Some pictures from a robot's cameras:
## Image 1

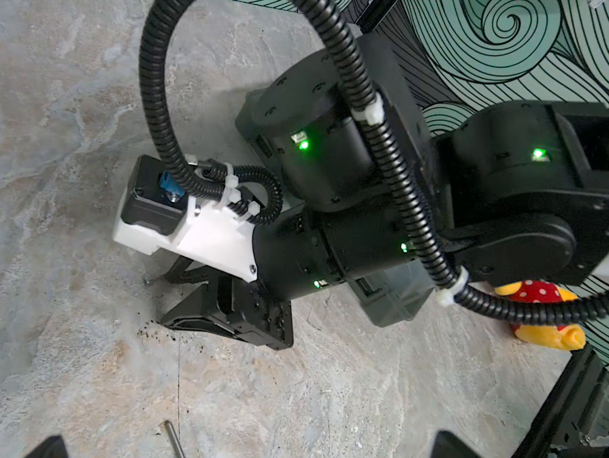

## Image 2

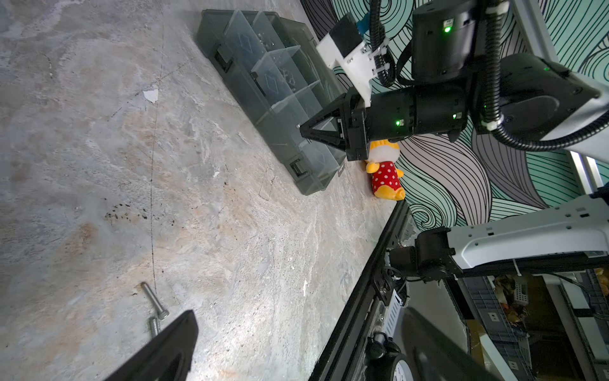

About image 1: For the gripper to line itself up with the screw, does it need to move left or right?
left

